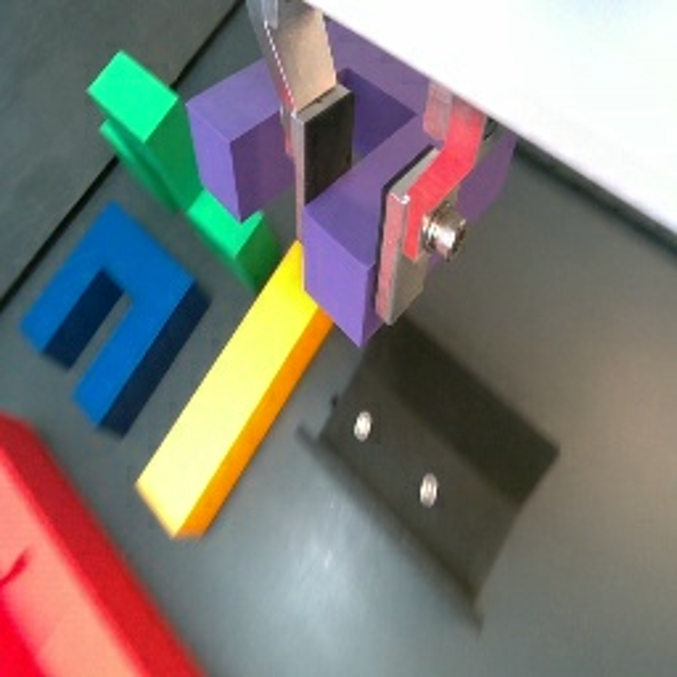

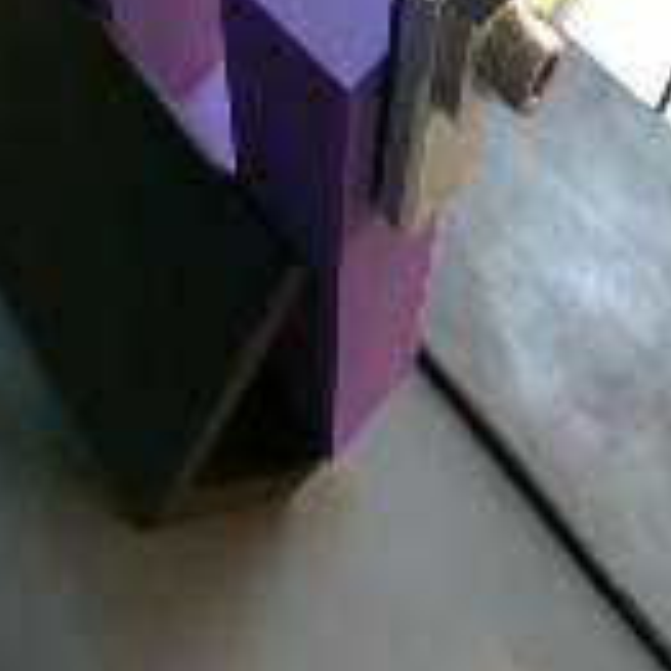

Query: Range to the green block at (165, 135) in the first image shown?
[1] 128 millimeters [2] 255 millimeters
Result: [2]
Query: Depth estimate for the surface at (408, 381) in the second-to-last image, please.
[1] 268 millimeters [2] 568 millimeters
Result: [1]
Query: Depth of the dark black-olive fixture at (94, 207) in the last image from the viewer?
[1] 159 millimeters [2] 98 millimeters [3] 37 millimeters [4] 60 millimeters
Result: [1]
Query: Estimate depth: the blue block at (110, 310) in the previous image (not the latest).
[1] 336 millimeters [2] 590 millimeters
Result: [1]
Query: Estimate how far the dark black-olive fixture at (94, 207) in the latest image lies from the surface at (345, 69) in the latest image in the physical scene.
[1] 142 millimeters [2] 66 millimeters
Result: [2]
